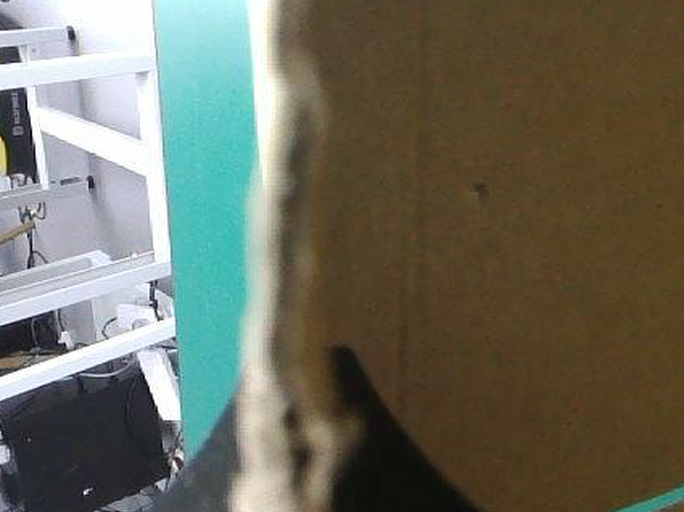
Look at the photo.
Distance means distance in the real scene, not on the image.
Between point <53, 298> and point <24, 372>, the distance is 0.21 m.
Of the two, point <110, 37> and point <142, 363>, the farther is point <110, 37>.
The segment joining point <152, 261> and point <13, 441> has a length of 0.63 m.
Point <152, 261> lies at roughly 2.44 m from the camera.
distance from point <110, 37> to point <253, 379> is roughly 3.07 m
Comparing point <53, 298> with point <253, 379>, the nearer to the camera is point <253, 379>.
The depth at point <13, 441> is 2.19 m.
